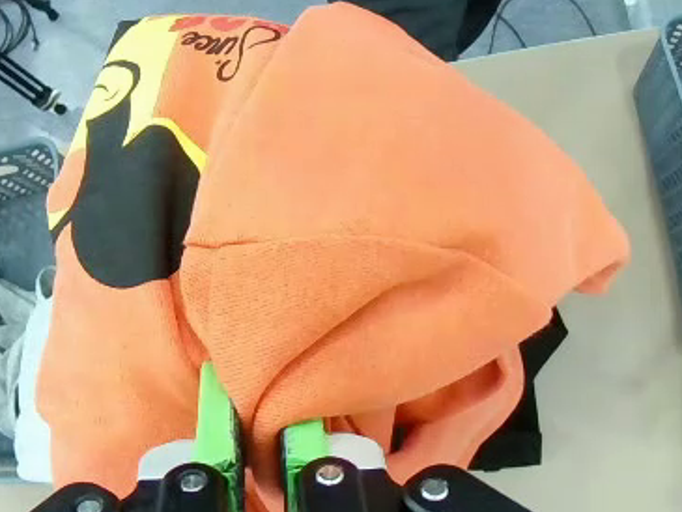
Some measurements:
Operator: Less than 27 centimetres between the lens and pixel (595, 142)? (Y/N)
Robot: N
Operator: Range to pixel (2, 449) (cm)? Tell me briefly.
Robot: The camera is 64.2 centimetres from pixel (2, 449).
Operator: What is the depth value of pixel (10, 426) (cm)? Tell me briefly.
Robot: The depth is 62.0 centimetres.
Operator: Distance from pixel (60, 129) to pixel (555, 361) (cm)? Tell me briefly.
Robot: Around 146.6 centimetres.
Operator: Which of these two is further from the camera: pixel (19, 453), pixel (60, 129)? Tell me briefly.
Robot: Pixel (60, 129) is further.
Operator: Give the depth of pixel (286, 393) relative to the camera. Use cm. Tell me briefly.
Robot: 12.6 centimetres from the camera.
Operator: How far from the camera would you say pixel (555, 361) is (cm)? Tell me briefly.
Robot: 60.4 centimetres, roughly.
